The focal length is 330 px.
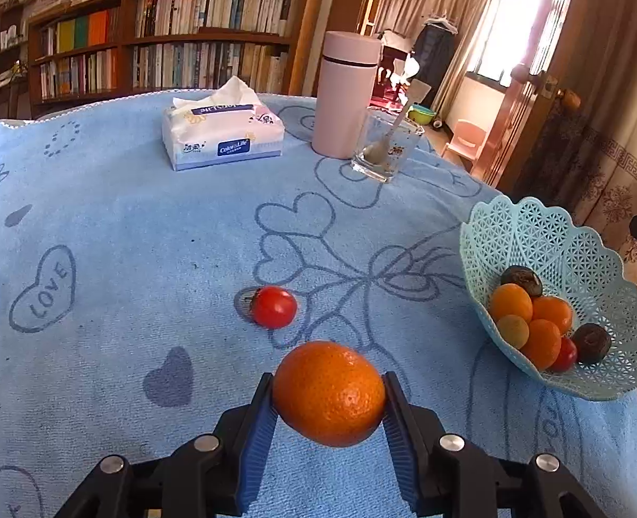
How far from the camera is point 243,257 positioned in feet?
0.79

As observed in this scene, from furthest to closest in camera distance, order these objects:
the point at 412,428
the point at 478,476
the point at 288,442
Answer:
the point at 288,442 → the point at 412,428 → the point at 478,476

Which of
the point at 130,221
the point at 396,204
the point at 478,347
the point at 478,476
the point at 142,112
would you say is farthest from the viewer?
the point at 142,112

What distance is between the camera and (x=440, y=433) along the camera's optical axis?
7.5 cm

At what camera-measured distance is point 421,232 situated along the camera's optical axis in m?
0.31

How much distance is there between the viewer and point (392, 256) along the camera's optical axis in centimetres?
27.8

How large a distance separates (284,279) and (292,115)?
320 millimetres

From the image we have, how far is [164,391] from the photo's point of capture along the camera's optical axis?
155mm

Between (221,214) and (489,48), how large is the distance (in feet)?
14.74

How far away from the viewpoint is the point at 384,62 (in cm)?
261.5

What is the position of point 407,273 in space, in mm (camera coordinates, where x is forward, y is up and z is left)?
(266, -11, -74)

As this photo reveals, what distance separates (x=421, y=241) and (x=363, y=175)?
0.374ft

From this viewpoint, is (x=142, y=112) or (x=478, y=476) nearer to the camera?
(x=478, y=476)

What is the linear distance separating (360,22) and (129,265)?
1375mm

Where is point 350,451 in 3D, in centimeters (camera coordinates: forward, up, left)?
(15.0, -10.1, -1.6)

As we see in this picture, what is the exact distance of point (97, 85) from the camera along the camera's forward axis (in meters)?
1.21

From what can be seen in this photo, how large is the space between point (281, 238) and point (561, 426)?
0.893 ft

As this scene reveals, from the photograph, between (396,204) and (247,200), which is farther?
(396,204)

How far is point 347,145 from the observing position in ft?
1.28

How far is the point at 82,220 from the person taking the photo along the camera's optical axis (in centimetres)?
23.1

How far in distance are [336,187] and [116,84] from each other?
1513 mm

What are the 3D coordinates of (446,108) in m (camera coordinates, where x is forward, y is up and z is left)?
(3.935, 2.124, -1.721)
